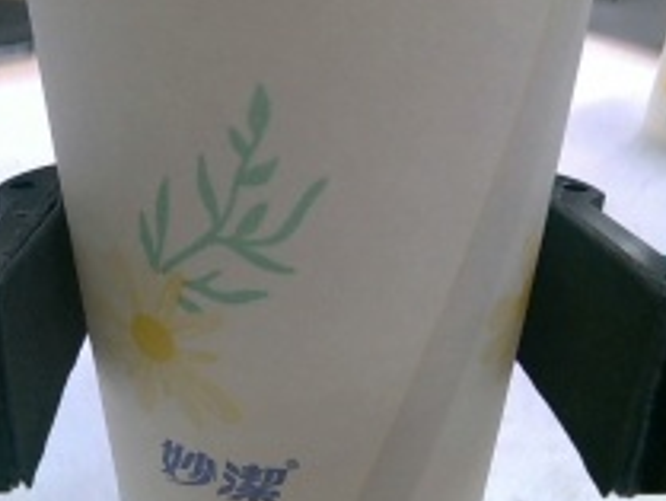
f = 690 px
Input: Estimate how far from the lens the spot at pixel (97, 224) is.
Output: around 75 millimetres
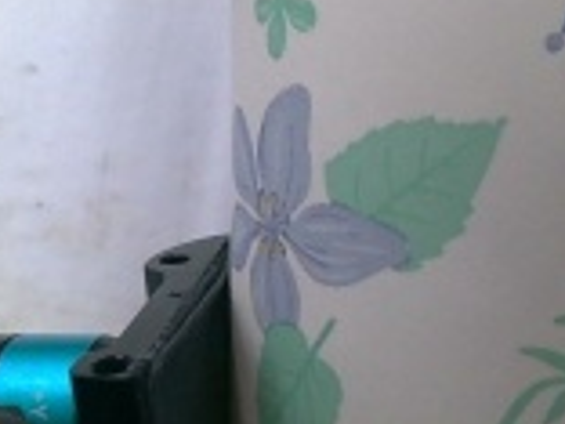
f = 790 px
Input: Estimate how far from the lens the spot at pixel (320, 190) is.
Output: around 72 millimetres
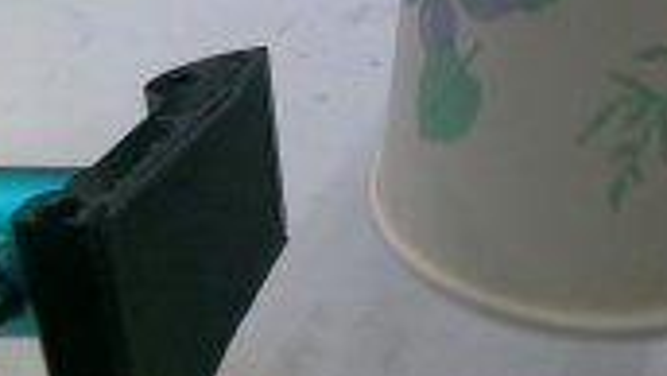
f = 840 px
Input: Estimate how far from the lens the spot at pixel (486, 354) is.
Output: around 210 millimetres
